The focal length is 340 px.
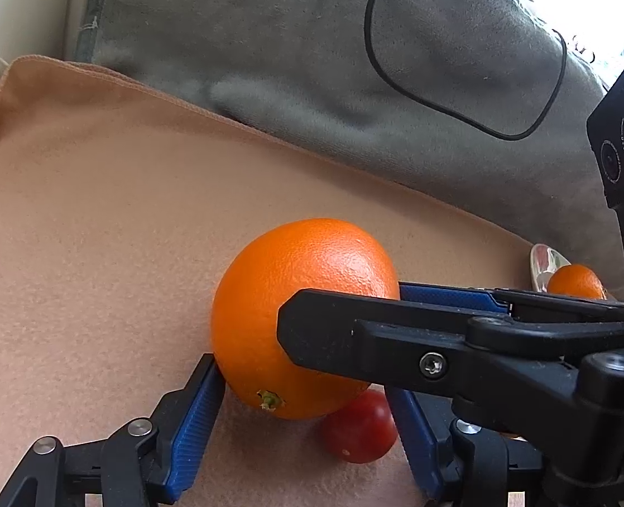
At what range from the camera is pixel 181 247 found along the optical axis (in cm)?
16.0

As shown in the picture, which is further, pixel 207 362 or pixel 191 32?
pixel 191 32

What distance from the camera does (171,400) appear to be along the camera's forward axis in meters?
0.08

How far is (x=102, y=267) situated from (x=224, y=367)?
82mm

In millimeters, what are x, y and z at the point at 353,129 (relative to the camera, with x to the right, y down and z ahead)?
(29, -87, 228)

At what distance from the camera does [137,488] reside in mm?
50

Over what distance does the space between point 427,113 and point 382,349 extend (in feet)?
0.68

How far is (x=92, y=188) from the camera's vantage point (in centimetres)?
15.6

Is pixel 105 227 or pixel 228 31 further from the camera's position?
pixel 228 31

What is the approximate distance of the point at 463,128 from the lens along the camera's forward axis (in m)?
0.22

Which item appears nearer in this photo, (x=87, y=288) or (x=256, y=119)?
(x=87, y=288)

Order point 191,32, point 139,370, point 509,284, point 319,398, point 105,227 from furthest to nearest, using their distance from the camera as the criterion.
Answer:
point 509,284 > point 191,32 > point 105,227 > point 139,370 > point 319,398

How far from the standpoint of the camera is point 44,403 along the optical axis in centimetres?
8.8

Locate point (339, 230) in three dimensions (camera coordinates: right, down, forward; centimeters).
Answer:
(0.9, -0.8, 11.5)

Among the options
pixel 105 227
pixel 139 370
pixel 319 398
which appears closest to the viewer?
pixel 319 398

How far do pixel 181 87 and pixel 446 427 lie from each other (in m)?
0.25

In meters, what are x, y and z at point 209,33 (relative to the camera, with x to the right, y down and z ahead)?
(-0.068, -0.151, 0.191)

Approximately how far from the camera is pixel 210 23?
0.607 ft

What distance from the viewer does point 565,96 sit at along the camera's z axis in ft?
0.64

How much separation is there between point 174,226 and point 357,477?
147 mm

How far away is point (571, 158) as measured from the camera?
0.717 ft

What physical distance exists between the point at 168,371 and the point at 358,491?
9.4 centimetres

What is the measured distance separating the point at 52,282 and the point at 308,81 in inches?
7.69
